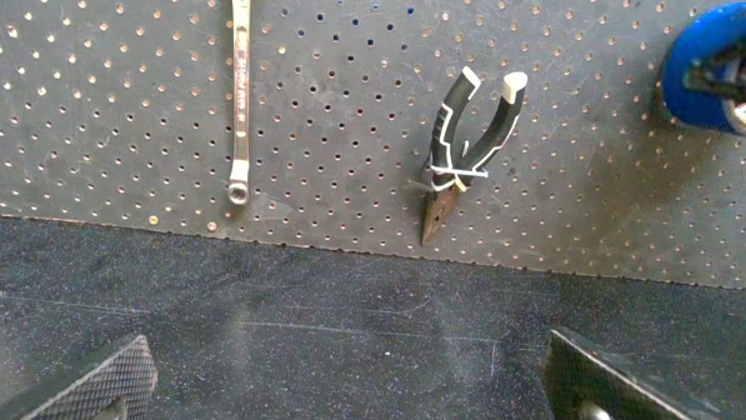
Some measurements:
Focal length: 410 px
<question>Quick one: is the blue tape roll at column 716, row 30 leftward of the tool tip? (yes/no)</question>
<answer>No</answer>
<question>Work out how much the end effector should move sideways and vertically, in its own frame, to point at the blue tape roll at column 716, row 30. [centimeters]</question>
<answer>24.7 cm to the right; 6.0 cm up</answer>
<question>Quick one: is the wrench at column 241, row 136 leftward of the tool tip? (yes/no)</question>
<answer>Yes</answer>
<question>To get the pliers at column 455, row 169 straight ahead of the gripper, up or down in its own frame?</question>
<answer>Down</answer>
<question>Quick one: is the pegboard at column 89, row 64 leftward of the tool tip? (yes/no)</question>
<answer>Yes</answer>
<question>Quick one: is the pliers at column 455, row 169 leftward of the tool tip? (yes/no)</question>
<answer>No</answer>
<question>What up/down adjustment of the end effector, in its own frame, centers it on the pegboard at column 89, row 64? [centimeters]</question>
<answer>3.6 cm up</answer>
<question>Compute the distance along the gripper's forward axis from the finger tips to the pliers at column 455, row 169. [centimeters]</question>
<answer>22.7 cm</answer>
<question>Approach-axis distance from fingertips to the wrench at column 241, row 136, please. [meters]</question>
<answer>0.244 m</answer>
